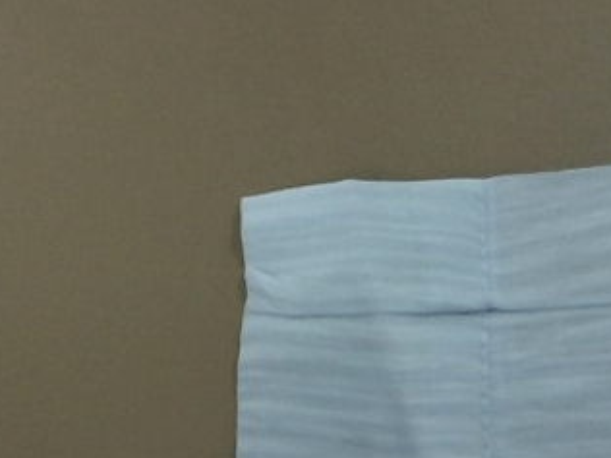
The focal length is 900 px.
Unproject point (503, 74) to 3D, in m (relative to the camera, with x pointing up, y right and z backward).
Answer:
(0.033, 0.042, -0.195)

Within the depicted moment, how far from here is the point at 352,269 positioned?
0.183 meters

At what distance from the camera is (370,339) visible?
180 millimetres

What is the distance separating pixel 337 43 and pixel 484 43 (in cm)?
3.1

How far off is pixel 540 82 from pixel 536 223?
3.1 cm

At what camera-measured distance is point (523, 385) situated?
17.8 cm

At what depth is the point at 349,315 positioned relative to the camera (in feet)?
0.592

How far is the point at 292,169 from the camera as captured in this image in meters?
0.189

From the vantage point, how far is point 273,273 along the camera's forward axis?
0.183 m

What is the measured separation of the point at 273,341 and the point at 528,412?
49mm

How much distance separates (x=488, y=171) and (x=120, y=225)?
77mm

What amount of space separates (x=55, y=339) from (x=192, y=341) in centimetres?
2.8

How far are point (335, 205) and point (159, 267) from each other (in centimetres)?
3.8

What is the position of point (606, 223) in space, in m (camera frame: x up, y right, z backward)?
(0.001, 0.059, -0.186)

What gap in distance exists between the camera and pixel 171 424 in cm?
17.6

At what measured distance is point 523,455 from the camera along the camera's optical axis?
17.5cm

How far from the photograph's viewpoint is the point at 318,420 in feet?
0.579

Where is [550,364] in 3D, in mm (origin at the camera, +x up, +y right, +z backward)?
(-25, 46, -179)
